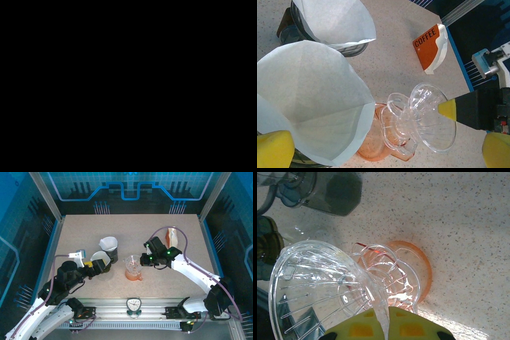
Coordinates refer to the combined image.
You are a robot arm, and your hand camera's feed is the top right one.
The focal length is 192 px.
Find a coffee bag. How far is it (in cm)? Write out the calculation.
Location: (431, 46)
Edge pixels: (418, 56), (447, 44)
Size in the image = √((447 − 418)² + (56 − 44)²) = 31 px
True size ≈ 10.2 cm
Depth = focal length × true size ÷ size in the image = 192 × 10.2 ÷ 31 = 63.2 cm
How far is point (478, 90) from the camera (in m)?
0.282
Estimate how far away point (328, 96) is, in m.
0.197
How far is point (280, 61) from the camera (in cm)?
15.6
